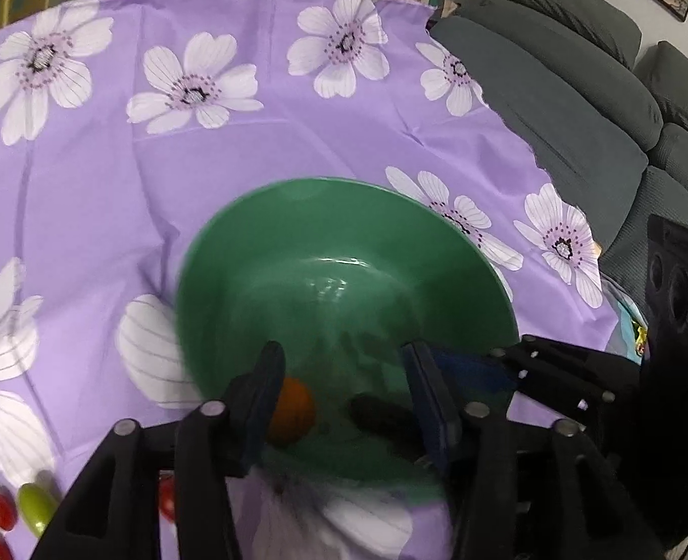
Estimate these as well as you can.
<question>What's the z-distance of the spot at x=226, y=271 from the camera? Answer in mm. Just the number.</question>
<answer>194</answer>
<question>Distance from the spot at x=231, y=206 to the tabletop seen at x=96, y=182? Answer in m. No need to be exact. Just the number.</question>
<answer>0.22</answer>
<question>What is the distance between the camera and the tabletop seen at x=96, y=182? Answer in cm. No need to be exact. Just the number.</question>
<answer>25</answer>
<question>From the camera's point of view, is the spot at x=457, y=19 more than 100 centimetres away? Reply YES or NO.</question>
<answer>NO</answer>
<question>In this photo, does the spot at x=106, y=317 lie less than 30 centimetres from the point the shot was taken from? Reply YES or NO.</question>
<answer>YES</answer>
